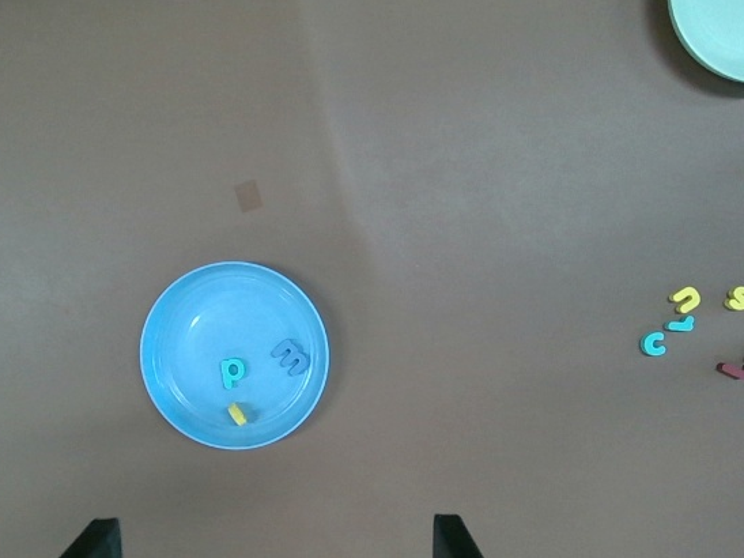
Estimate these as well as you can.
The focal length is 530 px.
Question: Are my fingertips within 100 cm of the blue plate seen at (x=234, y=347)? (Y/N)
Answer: Y

